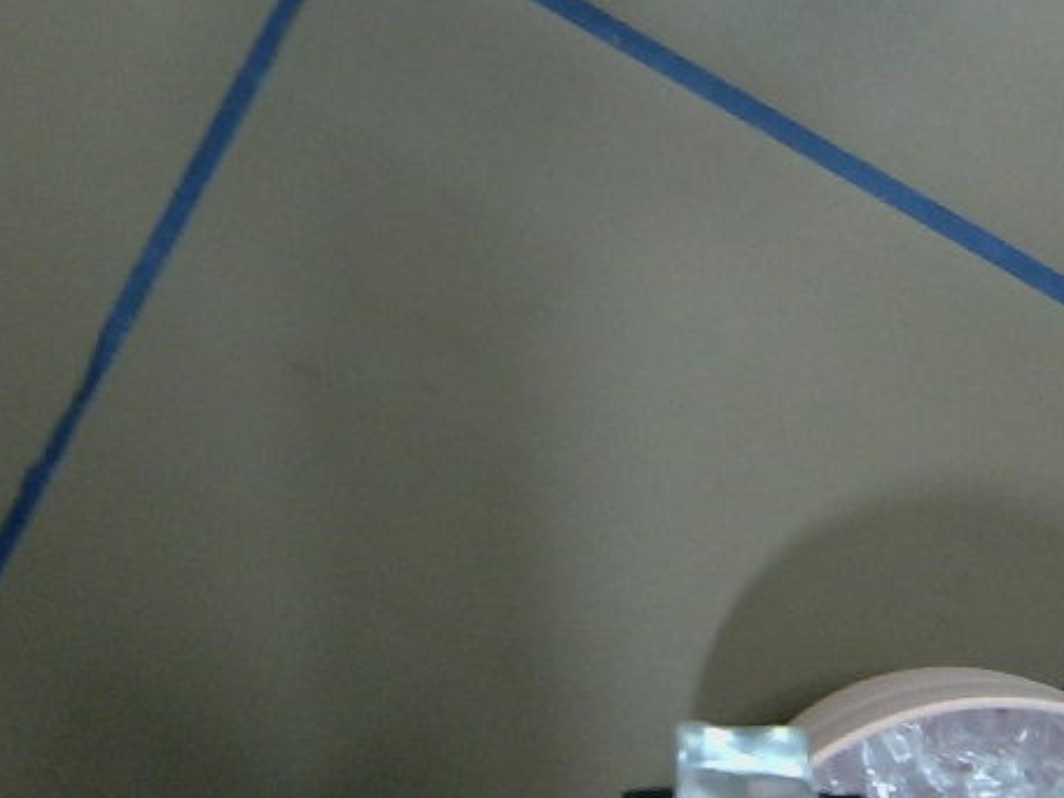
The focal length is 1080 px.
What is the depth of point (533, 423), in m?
0.422
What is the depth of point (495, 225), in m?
0.416
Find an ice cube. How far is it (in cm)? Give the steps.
Location: (745, 773)
Opposite edges: (675, 780), (813, 780)
Size in pixels = 813 - 675 = 138 px
Real size ≈ 2.0 cm
Depth = focal length · real size / size in pixels = 1080 · 2.0 / 138 = 15.7 cm
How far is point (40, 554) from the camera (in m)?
0.415
